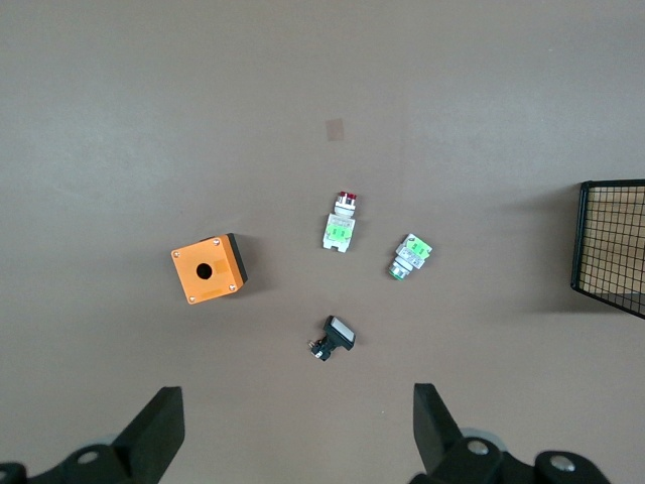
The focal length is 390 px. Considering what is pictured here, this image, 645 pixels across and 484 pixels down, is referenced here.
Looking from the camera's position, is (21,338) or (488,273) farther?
(21,338)

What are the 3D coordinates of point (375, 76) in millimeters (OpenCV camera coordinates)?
(68, -233, 534)

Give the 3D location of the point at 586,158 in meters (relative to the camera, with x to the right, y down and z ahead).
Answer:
(0.364, -0.122, 0.541)

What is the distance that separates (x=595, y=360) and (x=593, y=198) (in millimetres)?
247

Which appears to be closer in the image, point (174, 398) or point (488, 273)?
point (174, 398)

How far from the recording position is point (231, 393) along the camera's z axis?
611mm

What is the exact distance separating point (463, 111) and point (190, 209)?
16.12 inches

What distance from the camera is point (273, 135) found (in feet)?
1.802

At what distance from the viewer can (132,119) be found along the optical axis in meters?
0.552

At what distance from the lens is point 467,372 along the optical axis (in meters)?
0.593

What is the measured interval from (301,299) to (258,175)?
19.2cm

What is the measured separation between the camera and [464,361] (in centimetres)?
59.1

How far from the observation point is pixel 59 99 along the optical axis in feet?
1.807

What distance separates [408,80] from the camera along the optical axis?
0.533 meters

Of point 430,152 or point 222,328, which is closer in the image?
point 430,152

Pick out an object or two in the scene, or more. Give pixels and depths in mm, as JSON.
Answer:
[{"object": "button", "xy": [340, 223], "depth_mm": 539}]

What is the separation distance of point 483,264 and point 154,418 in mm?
527

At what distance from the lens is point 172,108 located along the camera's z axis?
21.57 inches
